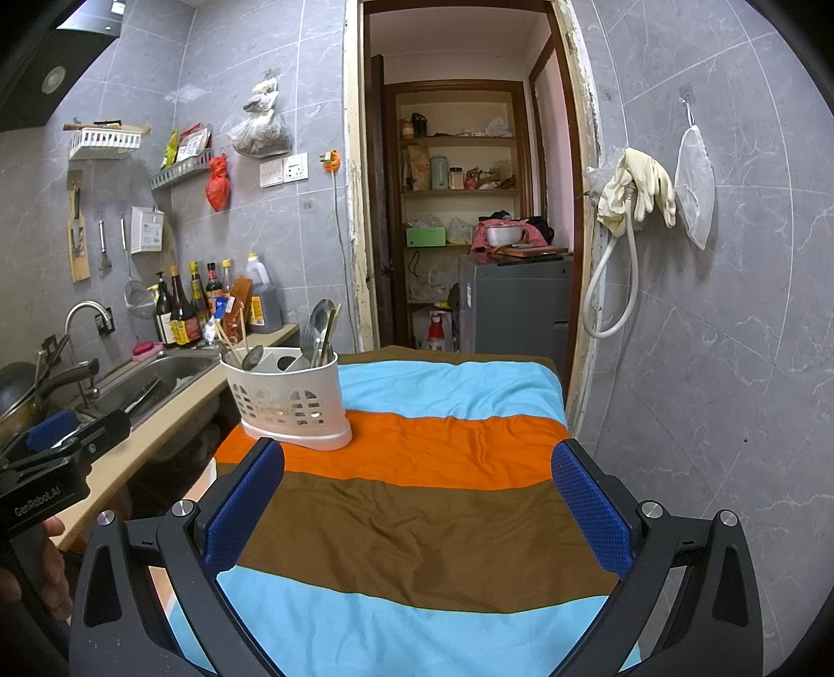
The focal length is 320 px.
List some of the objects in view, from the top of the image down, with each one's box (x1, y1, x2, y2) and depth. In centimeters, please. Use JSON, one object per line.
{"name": "red plastic bag", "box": [205, 153, 230, 211], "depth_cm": 78.1}
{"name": "grey refrigerator", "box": [457, 253, 573, 371], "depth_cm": 126.7}
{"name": "grey plastic jug", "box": [246, 253, 284, 334], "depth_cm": 89.8}
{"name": "metal spoon", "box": [310, 299, 335, 368], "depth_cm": 40.9}
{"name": "metal spoon", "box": [317, 304, 341, 366], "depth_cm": 40.6}
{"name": "metal spoon", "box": [241, 345, 264, 371], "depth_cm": 42.5}
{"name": "white plastic utensil basket", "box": [223, 347, 352, 451], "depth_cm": 39.4}
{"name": "stainless steel sink", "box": [77, 348, 220, 429], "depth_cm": 77.1}

